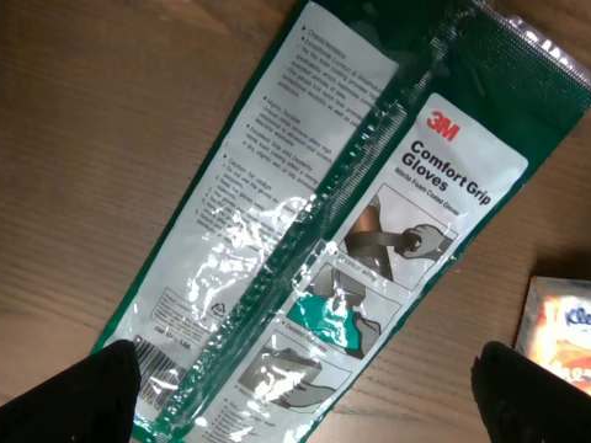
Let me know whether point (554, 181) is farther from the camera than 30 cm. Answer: Nope.
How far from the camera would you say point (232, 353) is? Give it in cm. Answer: About 21.7 cm.
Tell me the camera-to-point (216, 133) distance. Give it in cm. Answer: About 20.1 cm.
